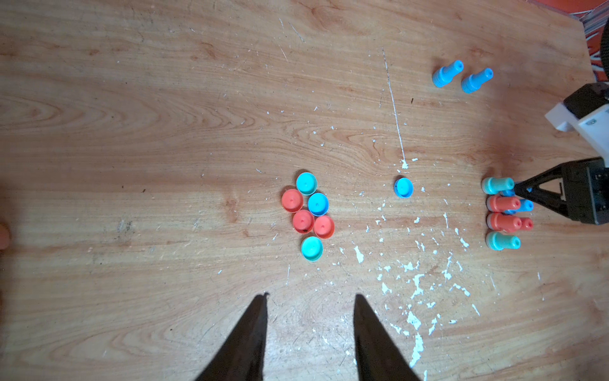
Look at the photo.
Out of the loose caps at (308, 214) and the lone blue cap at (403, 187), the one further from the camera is the lone blue cap.
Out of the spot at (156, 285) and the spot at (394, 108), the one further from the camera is the spot at (394, 108).
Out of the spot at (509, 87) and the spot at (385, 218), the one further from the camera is the spot at (509, 87).
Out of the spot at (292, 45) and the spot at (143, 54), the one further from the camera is the spot at (292, 45).
